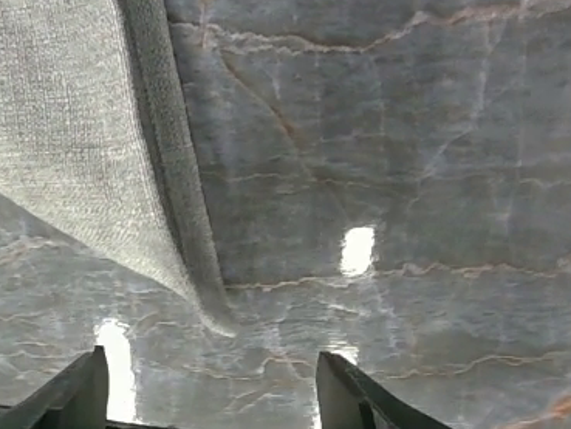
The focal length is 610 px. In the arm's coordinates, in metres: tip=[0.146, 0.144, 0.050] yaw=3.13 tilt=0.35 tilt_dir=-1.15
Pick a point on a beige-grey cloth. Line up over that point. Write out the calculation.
Beige-grey cloth: pixel (3, 28)
Going straight down, the gripper lands at: (233, 276)
Offset right in the image ≈ -0.059 m
Offset up in the image ≈ 0.070 m
Image right, in the arm's axes = (cos(yaw), sin(yaw)) = (cos(3.13), sin(3.13)) = (-1.000, 0.012)
Image up, in the arm's axes = (-sin(yaw), cos(yaw)) = (-0.012, -1.000)
Move = offset right × image right + offset up × image up = -0.059 × (-1.000, 0.012) + 0.070 × (-0.012, -1.000) = (0.058, -0.071) m
New position = tip + move = (0.146, 0.144) + (0.058, -0.071) = (0.204, 0.073) m
Length of the move = √(0.058² + (-0.071)²) = 0.092 m
Already lined up (within 0.02 m)? 0.092 ≥ 0.02, so no
